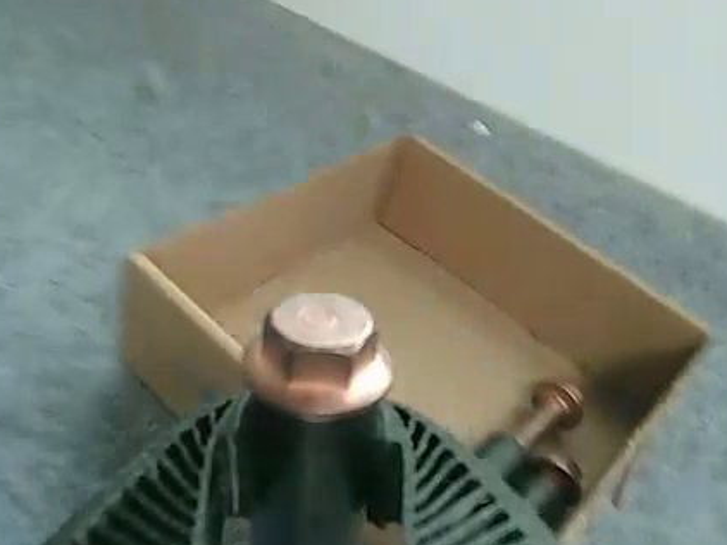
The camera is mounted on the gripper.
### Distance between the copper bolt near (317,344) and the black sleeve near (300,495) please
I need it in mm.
26 mm

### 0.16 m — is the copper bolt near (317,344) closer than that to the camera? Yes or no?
yes

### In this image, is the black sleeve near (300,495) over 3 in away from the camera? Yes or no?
yes

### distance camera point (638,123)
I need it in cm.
44.1 cm

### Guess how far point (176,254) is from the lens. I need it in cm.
26.2 cm

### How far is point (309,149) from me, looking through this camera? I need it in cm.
41.2 cm

